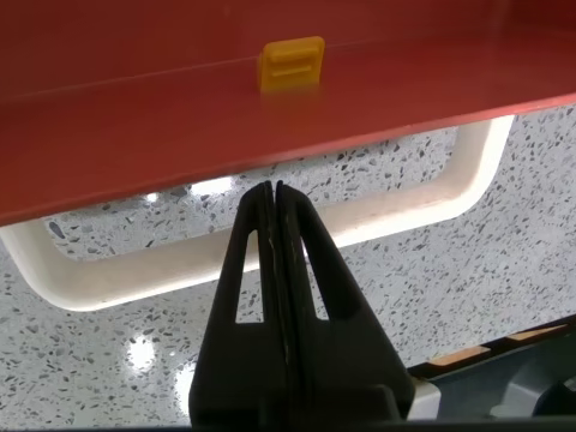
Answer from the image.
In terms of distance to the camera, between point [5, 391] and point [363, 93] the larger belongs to point [5, 391].
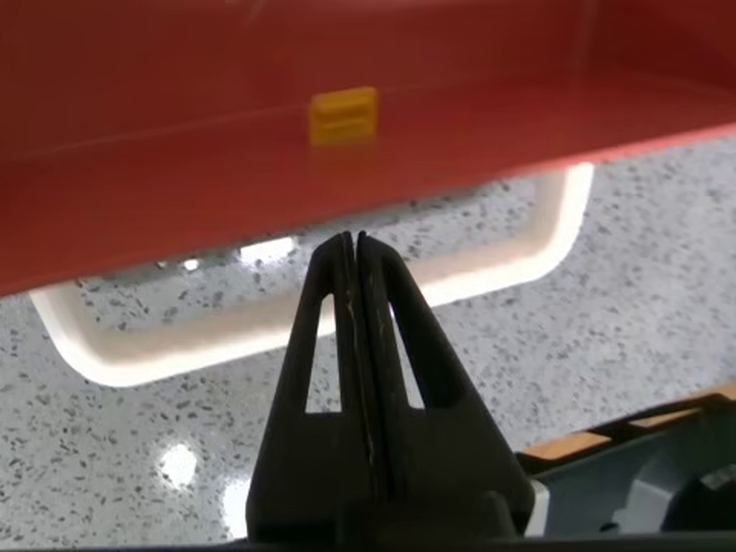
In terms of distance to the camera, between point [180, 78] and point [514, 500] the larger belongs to point [180, 78].
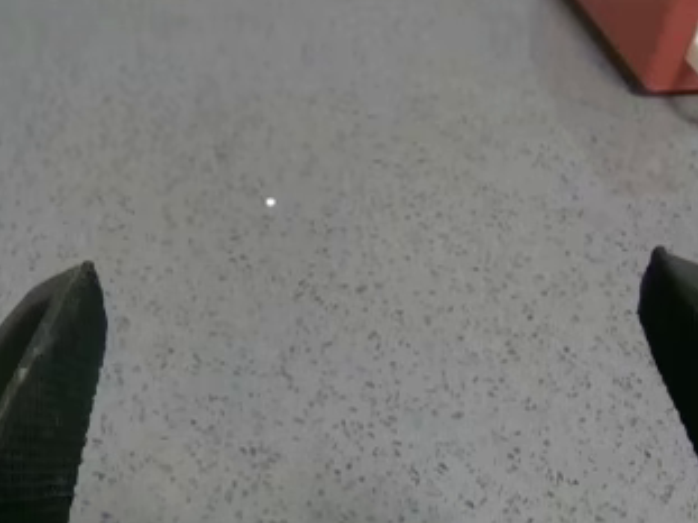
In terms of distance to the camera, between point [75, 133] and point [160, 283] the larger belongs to point [75, 133].
